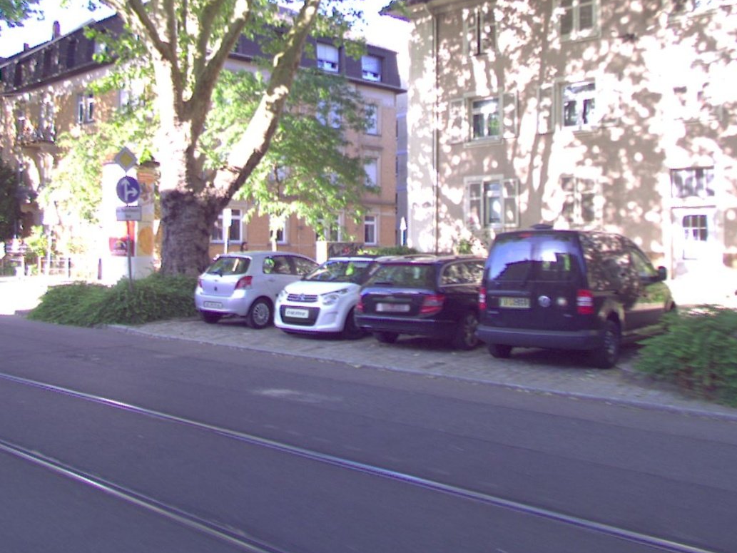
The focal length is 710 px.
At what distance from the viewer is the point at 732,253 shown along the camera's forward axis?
19888 millimetres

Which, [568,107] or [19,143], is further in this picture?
[19,143]

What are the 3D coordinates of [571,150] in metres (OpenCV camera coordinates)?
(6.37, -3.86, 22.58)

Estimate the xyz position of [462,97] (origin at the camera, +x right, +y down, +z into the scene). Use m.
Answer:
(3.29, -6.11, 24.89)

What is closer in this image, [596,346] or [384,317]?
[596,346]

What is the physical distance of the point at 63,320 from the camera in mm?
15245

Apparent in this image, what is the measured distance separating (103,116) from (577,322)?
36383 millimetres

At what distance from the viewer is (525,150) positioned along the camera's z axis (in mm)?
23570

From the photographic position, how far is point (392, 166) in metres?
46.7

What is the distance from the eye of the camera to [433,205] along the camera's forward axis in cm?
2575

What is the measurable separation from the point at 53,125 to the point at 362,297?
38698 millimetres

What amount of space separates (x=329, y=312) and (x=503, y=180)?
44.8 ft

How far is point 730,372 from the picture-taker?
7720 mm

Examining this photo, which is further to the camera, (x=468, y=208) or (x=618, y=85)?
(x=468, y=208)

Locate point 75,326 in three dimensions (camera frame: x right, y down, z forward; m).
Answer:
(-6.18, 1.02, 14.81)

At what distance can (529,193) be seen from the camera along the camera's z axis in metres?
23.5

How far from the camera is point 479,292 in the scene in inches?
382

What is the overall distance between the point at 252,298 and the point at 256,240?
2638 centimetres

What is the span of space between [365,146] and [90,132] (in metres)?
16.7

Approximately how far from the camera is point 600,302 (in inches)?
352

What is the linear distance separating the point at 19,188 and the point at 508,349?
4516 cm

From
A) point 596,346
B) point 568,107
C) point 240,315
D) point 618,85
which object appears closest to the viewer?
point 596,346

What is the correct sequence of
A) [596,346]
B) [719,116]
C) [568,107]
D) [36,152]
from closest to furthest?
[596,346] < [719,116] < [568,107] < [36,152]
